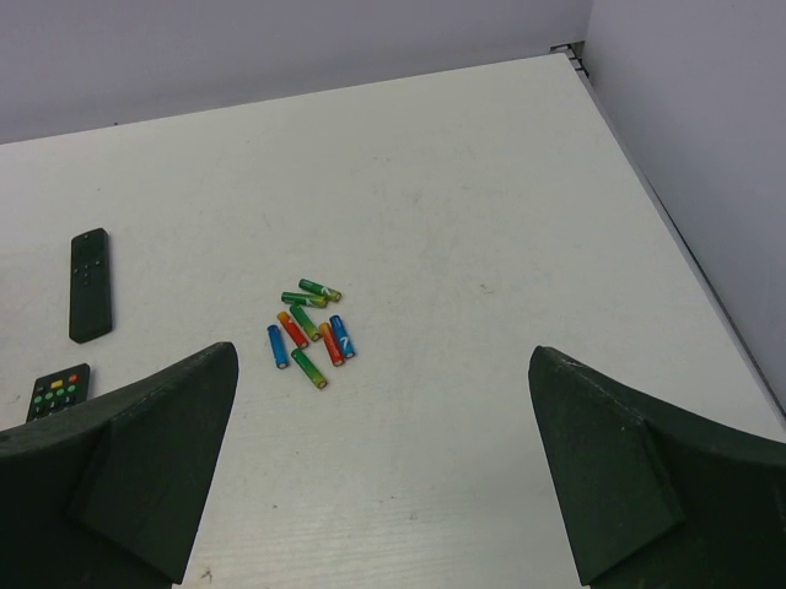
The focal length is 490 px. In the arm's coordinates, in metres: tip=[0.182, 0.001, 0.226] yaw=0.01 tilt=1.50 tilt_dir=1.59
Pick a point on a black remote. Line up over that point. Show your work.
Black remote: pixel (91, 291)
Going straight down, the gripper lands at: (432, 513)
Error right in the picture: about -0.331 m
Error up in the picture: about 0.213 m
Picture right, in the arm's axes = (cos(yaw), sin(yaw)) = (cos(0.01), sin(0.01)) = (1.000, 0.010)
Picture up, in the arm's axes = (-sin(yaw), cos(yaw)) = (-0.010, 1.000)
Move = error right * picture right + error up * picture up = -0.331 * (1.000, 0.010) + 0.213 * (-0.010, 1.000) = (-0.333, 0.210) m
Target = tip + move = (0.182, 0.001) + (-0.333, 0.210) = (-0.151, 0.211) m
Length of the move = sqrt((-0.333)^2 + 0.210^2) = 0.394 m
Lined up before moving (within 0.02 m)? 0.394 >= 0.02, so no
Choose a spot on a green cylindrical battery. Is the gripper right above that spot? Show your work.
Green cylindrical battery: pixel (299, 356)
Going straight down, the gripper lands at: (432, 513)
Error right in the picture: about -0.107 m
Error up in the picture: about 0.127 m
Picture right, in the arm's axes = (cos(yaw), sin(yaw)) = (cos(0.01), sin(0.01)) = (1.000, 0.010)
Picture up, in the arm's axes = (-sin(yaw), cos(yaw)) = (-0.010, 1.000)
Move = error right * picture right + error up * picture up = -0.107 * (1.000, 0.010) + 0.127 * (-0.010, 1.000) = (-0.108, 0.126) m
Target = tip + move = (0.182, 0.001) + (-0.108, 0.126) = (0.074, 0.127) m
Length of the move = sqrt((-0.108)^2 + 0.126^2) = 0.166 m
Lined up (within 0.02 m)? 0.166 >= 0.02, so no
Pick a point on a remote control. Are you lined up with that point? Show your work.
Remote control: pixel (58, 392)
Going straight down, the gripper lands at: (432, 513)
Error right in the picture: about -0.316 m
Error up in the picture: about 0.101 m
Picture right, in the arm's axes = (cos(yaw), sin(yaw)) = (cos(0.01), sin(0.01)) = (1.000, 0.010)
Picture up, in the arm's axes = (-sin(yaw), cos(yaw)) = (-0.010, 1.000)
Move = error right * picture right + error up * picture up = -0.316 * (1.000, 0.010) + 0.101 * (-0.010, 1.000) = (-0.317, 0.098) m
Target = tip + move = (0.182, 0.001) + (-0.317, 0.098) = (-0.135, 0.099) m
Length of the move = sqrt((-0.317)^2 + 0.098^2) = 0.332 m
Lined up (within 0.02 m)? 0.332 >= 0.02, so no
